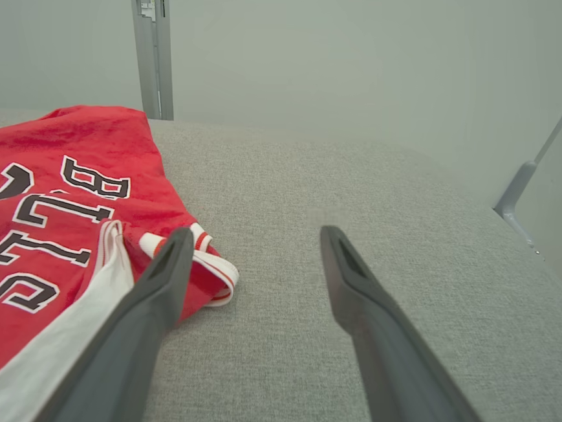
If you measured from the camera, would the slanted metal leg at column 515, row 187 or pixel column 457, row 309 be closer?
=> Pixel column 457, row 309 is in front.
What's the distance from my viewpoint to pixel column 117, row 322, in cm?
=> I'd estimate 6.7 cm.
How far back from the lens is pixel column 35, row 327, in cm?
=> About 15.3 cm from the camera.
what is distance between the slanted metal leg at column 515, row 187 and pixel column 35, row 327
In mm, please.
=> Best guess: 1066 mm.
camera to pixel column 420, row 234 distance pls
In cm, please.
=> About 30.3 cm from the camera.
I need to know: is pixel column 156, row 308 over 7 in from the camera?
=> No
